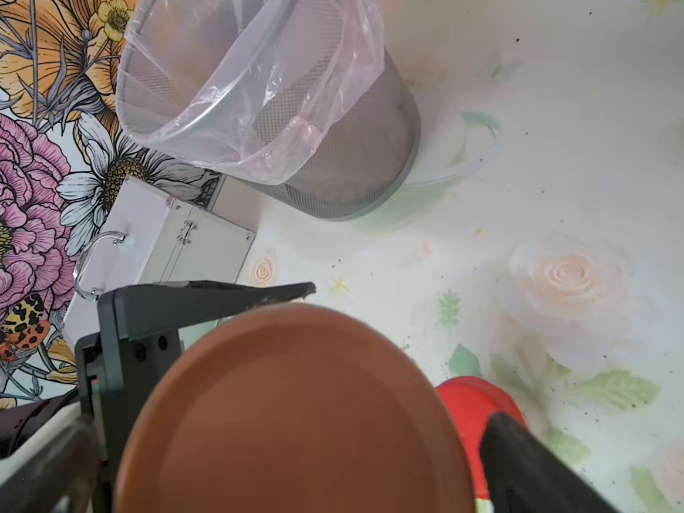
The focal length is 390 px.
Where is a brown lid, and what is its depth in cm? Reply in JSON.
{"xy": [293, 435], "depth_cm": 8.8}
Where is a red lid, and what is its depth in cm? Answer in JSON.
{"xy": [473, 398], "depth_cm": 27.1}
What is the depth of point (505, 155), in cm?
43.6
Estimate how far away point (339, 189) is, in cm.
46.8
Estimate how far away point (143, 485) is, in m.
0.082
